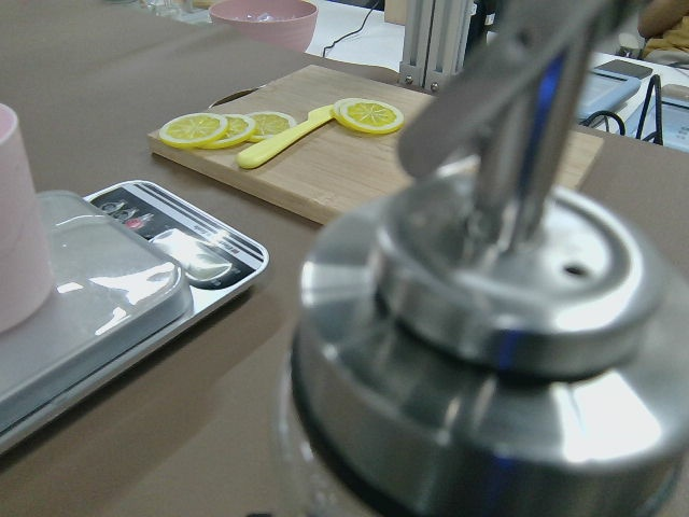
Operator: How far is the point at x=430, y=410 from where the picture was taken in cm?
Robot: Somewhere near 14 centimeters.
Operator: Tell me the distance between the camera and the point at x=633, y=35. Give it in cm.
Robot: 157 centimeters from the camera.
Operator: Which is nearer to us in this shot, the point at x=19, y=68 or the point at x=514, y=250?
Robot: The point at x=514, y=250.
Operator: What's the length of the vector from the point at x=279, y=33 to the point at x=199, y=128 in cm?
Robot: My estimate is 51 centimeters.
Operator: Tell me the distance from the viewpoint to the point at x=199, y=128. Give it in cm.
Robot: That's 42 centimeters.
